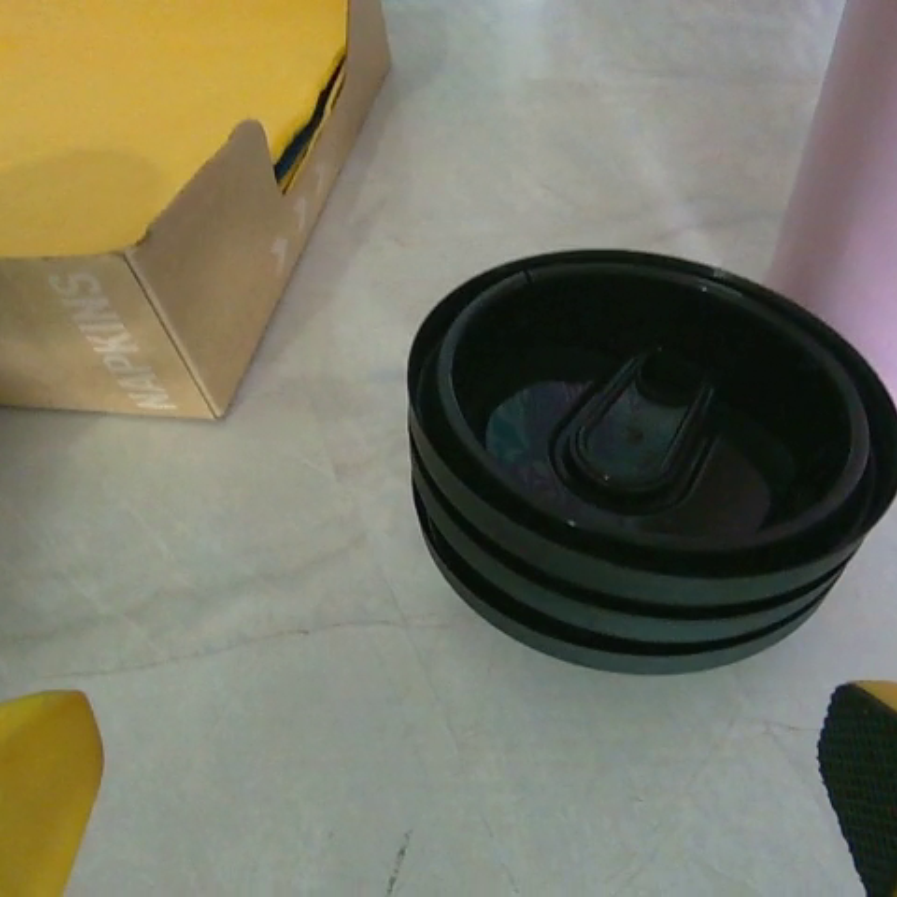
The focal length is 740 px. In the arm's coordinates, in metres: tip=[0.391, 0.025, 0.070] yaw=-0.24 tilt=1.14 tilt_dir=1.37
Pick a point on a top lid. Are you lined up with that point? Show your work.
Top lid: pixel (647, 402)
Going straight down, the gripper lands at: (492, 829)
Gap right in the picture ≈ 0.038 m
Gap up in the picture ≈ 0.073 m
Picture right, in the arm's axes = (cos(yaw), sin(yaw)) = (cos(-0.24), sin(-0.24)) = (0.971, -0.238)
Picture up, in the arm's axes = (-sin(yaw), cos(yaw)) = (0.238, 0.971)
Move = gap right × picture right + gap up × picture up = 0.038 × (0.971, -0.238) + 0.073 × (0.238, 0.971) = (0.054, 0.062) m
Target = tip + move = (0.391, 0.025) + (0.054, 0.062) = (0.445, 0.087) m
Distance to move = √(0.054² + 0.062²) = 0.082 m
Lined up (within 0.02 m)? 0.082 ≥ 0.02, so no
